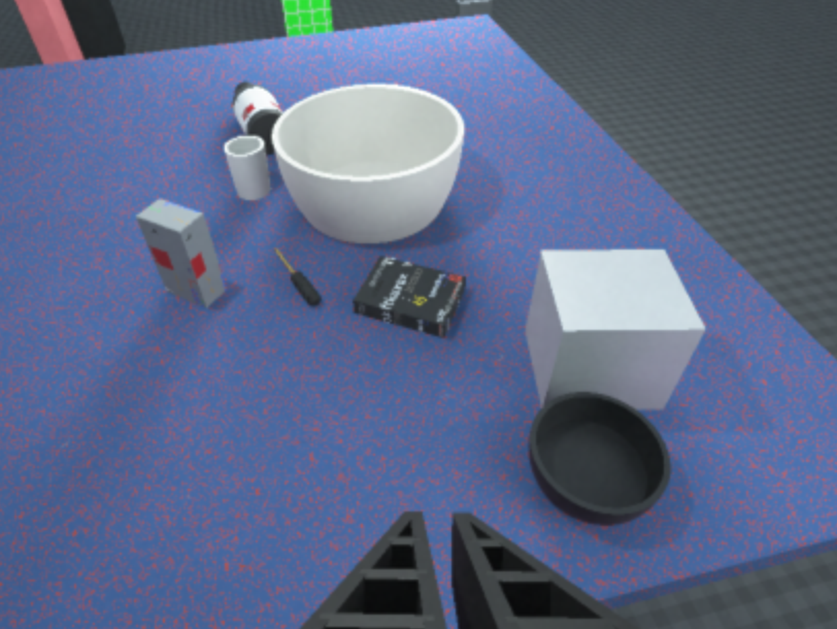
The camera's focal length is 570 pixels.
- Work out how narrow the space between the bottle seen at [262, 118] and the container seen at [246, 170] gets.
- 1.9 inches
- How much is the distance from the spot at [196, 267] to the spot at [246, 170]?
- 6.4 inches
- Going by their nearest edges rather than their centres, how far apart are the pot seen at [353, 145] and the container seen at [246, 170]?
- 0.9 inches
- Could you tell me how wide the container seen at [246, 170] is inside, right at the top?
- 1.4 inches
